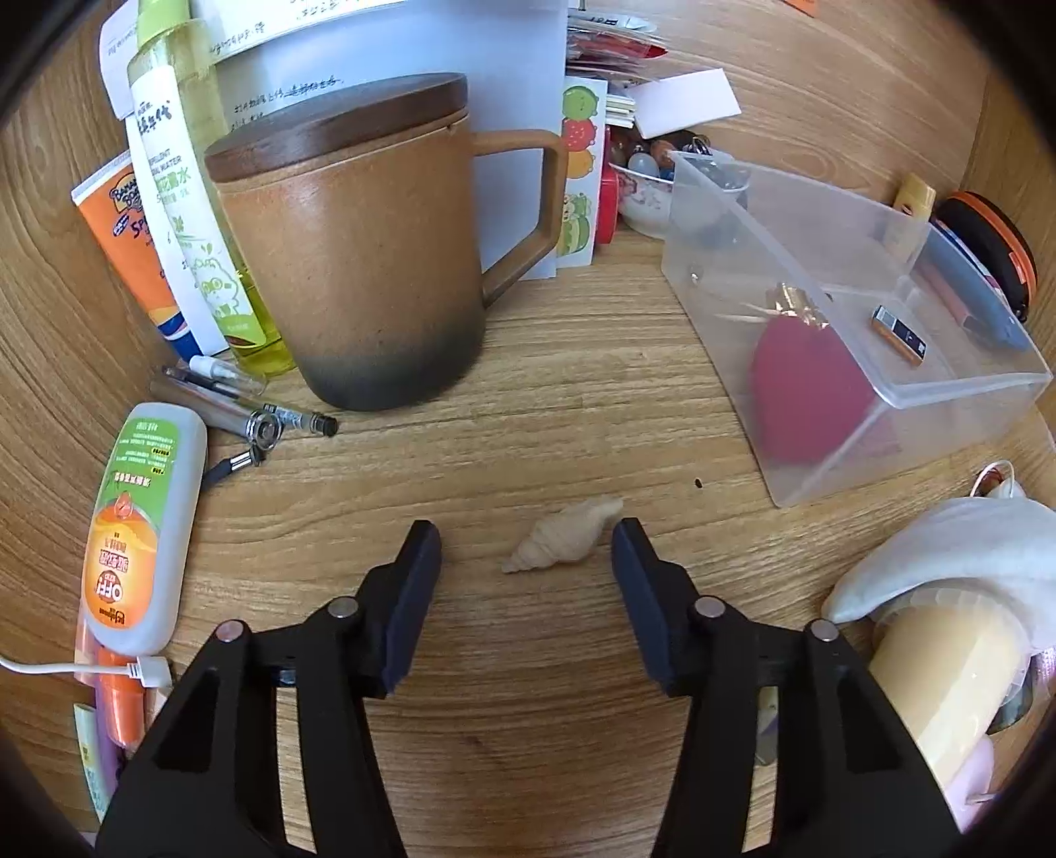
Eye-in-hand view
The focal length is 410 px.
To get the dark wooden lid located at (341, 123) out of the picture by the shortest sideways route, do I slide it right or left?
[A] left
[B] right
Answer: A
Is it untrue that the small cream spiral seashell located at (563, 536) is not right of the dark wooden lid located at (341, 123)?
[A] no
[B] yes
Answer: B
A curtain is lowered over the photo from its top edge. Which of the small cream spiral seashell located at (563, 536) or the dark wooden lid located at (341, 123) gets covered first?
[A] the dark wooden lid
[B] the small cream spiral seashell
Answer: A
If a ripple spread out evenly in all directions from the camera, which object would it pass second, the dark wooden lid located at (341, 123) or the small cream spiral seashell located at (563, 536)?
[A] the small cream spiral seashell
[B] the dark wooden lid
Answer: A
